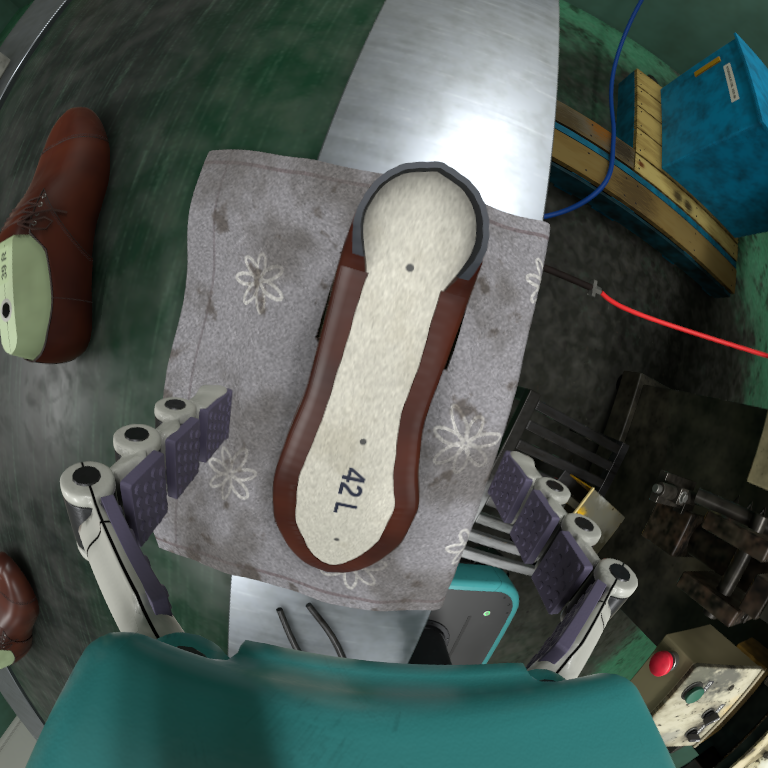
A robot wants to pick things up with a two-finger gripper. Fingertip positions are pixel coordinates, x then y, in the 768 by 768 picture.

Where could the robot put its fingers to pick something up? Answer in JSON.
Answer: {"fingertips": [[285, 413], [424, 437]]}

